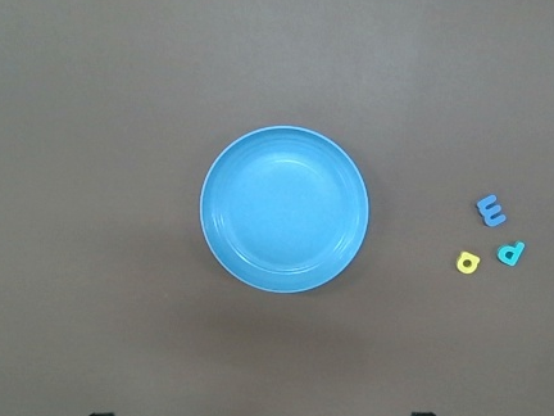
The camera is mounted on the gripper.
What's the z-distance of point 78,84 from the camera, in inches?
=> 23.7 in.
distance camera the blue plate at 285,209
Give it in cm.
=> 60.1 cm.
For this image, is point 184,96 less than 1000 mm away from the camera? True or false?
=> True.
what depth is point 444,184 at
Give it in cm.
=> 59.2 cm.
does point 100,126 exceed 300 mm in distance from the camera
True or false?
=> True.
